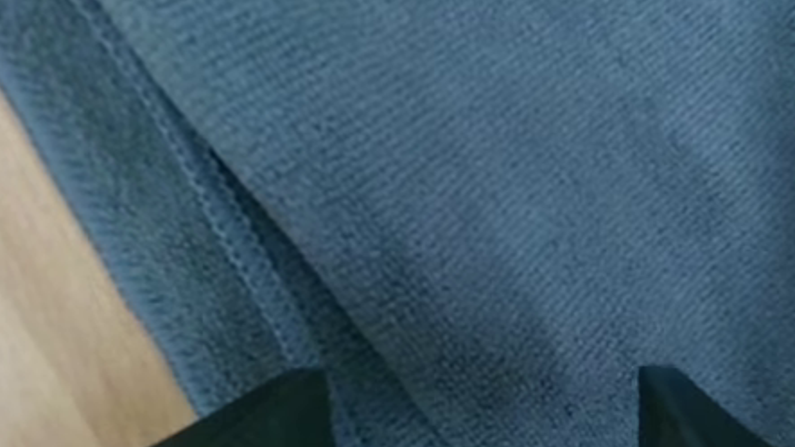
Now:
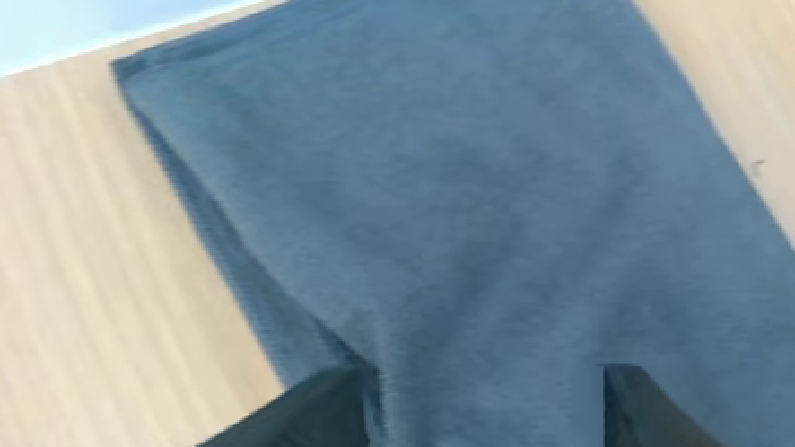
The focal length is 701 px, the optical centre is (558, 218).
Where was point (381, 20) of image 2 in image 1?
out of view
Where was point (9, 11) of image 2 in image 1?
out of view
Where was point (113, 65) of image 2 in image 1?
out of view
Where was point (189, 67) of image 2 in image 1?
out of view
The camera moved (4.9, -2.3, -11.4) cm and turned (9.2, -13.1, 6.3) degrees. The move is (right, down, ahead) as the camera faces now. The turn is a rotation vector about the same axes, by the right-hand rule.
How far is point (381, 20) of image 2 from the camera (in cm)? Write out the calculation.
In image 1: out of view, so can't triangulate
Depth ≈ 28.8 cm
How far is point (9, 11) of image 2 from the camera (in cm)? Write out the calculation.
In image 1: out of view, so can't triangulate
Depth ≈ 22.3 cm
